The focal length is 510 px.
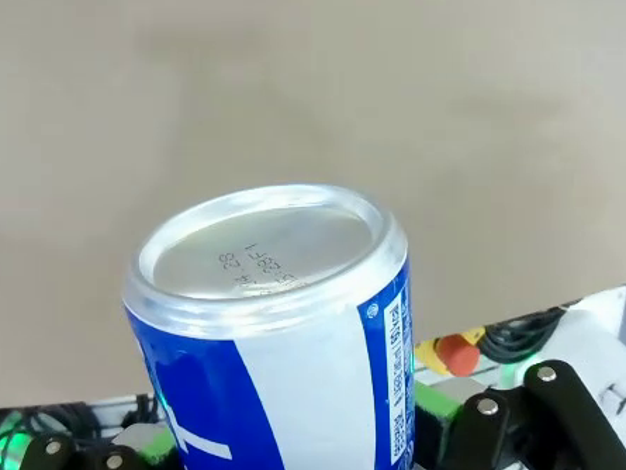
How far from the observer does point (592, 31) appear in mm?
380

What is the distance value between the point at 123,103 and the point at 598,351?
606 mm

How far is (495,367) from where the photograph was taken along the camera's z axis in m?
0.62

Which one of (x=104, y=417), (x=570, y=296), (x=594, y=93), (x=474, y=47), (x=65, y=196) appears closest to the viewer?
(x=65, y=196)

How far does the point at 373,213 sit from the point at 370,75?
26.2cm

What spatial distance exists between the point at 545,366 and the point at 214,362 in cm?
8.0

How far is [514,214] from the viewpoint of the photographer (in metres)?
0.41

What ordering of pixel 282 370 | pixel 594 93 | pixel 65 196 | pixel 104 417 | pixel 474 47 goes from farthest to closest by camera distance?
pixel 104 417
pixel 594 93
pixel 474 47
pixel 65 196
pixel 282 370

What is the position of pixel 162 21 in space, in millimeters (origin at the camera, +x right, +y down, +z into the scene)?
(-93, -134, 291)

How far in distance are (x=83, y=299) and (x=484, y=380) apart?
1.696 feet

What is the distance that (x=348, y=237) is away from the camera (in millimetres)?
95

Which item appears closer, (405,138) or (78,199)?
(78,199)

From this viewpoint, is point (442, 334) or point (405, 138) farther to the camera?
point (442, 334)

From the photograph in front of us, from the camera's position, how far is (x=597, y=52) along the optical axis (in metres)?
0.39

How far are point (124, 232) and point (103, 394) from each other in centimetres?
13.3

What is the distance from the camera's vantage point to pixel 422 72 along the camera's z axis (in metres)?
0.35

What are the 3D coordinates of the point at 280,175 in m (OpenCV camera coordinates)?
(-0.022, -0.040, 0.343)

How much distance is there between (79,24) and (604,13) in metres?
0.43

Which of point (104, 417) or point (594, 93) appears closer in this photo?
point (594, 93)

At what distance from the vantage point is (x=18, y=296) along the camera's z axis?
0.32 metres

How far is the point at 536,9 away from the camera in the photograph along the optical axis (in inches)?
14.11

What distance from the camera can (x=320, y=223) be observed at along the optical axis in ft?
0.33

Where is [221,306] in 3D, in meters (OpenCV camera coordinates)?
(-0.015, 0.012, 0.081)
